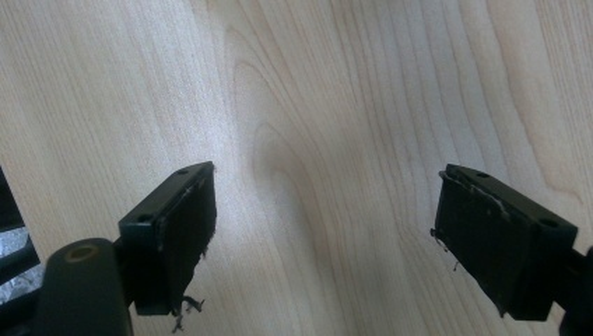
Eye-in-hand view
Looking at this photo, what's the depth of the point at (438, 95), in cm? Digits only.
13.7
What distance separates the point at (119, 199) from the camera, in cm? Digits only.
14.4
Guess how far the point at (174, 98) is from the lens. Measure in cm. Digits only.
13.9
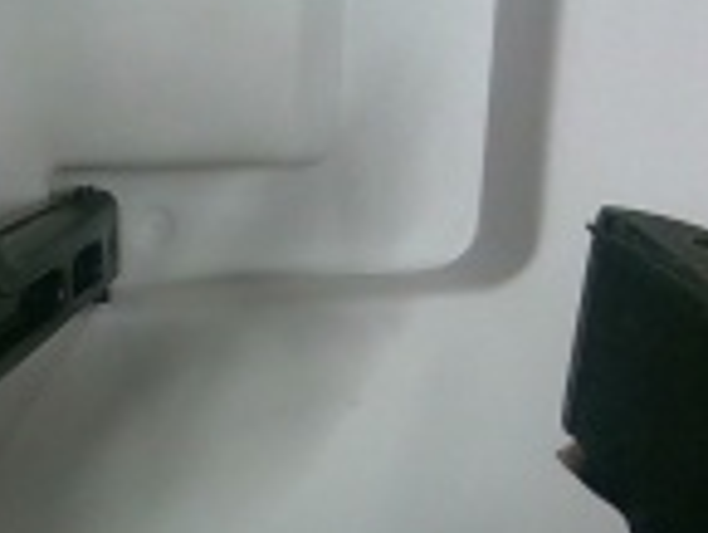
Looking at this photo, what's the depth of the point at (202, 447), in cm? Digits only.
14.8
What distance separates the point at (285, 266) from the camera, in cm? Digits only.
14.8
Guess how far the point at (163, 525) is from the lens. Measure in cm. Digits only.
14.8
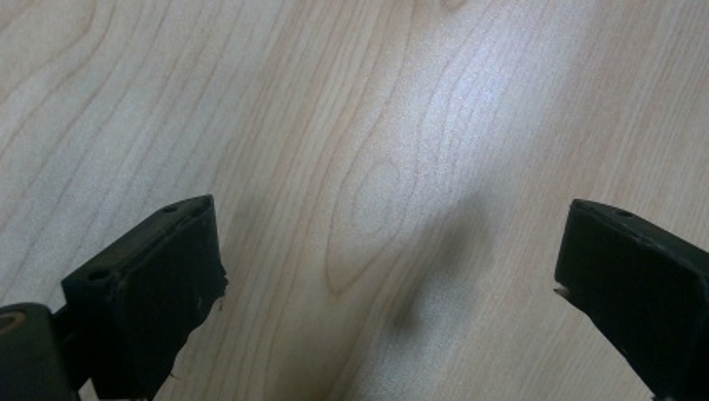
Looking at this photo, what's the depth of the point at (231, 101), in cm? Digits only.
10.8
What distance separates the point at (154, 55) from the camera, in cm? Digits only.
10.6
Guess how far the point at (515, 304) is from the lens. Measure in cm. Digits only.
12.0
